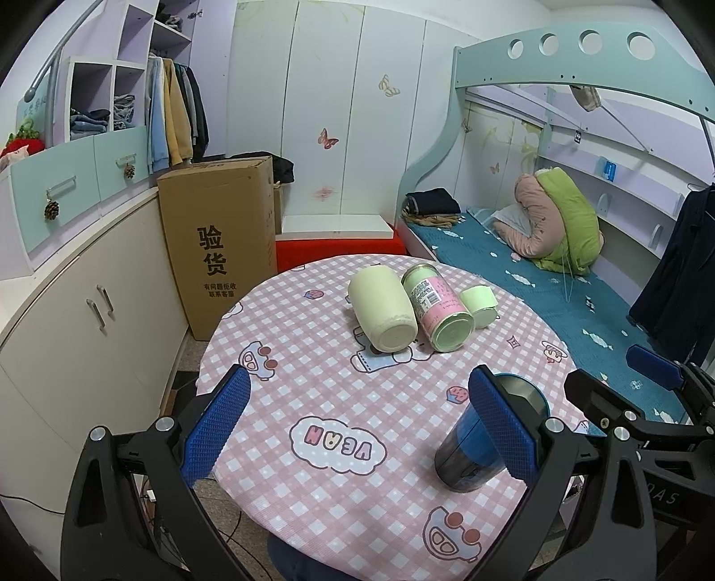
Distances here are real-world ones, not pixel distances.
| direct distance point (562, 271)–point (368, 76) | 1.6 m |
| point (276, 249) distance from lens | 1.4 m |
| point (439, 460) z-depth | 0.2 m |
| depth to point (452, 253) | 1.3 m |
| point (330, 101) range from camera | 1.3 m |
